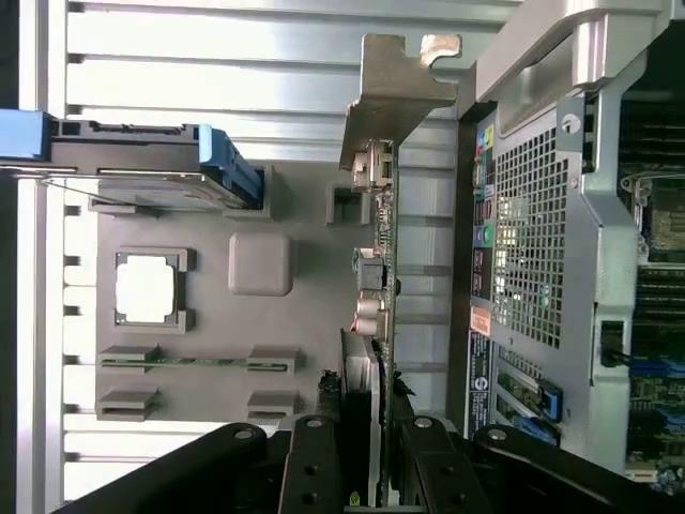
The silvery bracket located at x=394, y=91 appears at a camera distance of 10.3 cm.
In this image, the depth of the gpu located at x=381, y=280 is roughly 14.2 cm.
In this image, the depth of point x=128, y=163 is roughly 18.1 cm.
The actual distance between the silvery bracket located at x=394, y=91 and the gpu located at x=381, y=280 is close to 6.2 cm.
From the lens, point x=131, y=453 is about 34.1 cm away.
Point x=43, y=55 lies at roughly 33.2 cm from the camera.
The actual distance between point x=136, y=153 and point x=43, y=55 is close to 24.3 cm.
